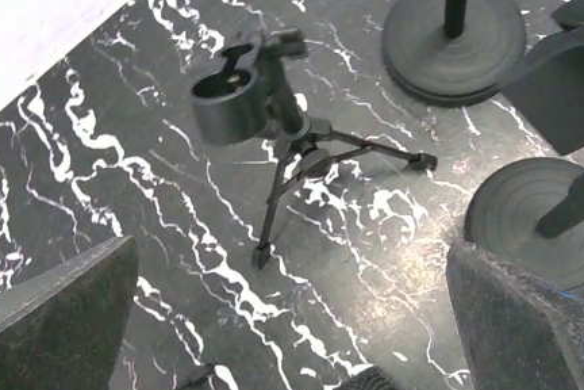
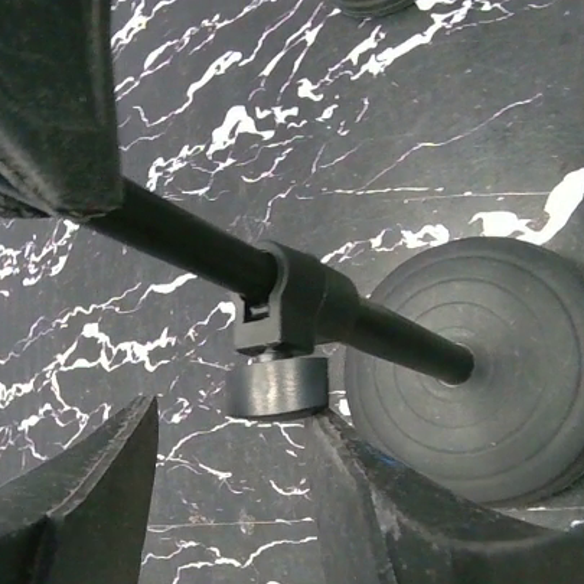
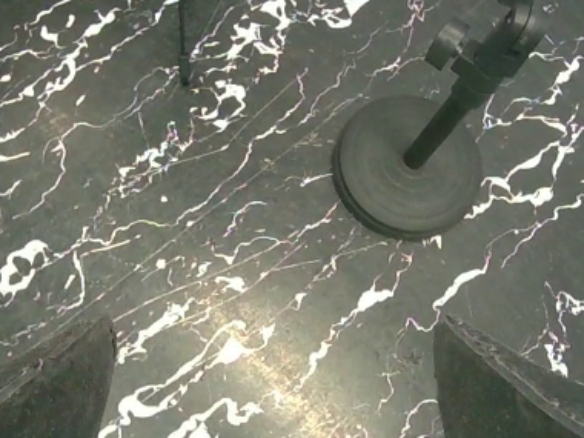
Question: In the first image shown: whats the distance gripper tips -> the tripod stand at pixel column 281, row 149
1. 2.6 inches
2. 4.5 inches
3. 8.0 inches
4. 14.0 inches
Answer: 3

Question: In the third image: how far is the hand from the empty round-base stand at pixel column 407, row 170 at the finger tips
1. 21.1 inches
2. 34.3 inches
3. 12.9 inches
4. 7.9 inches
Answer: 3

